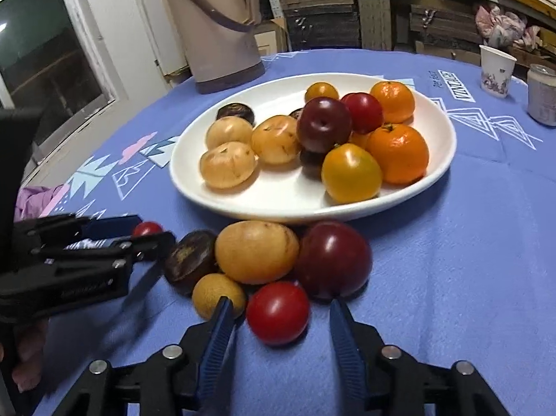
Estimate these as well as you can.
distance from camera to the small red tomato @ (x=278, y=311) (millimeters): 113
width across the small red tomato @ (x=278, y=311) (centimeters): 3.1
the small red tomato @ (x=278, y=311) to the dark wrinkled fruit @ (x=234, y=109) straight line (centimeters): 23.1
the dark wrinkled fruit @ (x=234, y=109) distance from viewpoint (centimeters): 25.4
